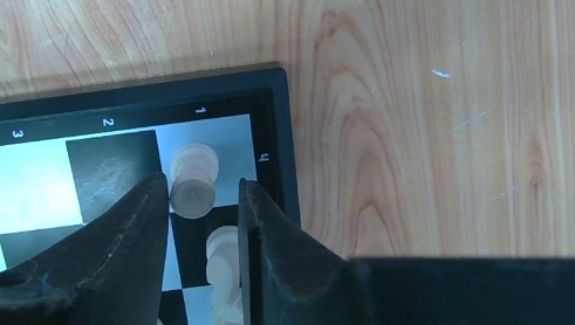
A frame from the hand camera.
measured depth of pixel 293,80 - 7.4 inches
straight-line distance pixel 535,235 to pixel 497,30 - 3.5 inches
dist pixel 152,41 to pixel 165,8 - 0.5 inches
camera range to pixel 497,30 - 7.6 inches
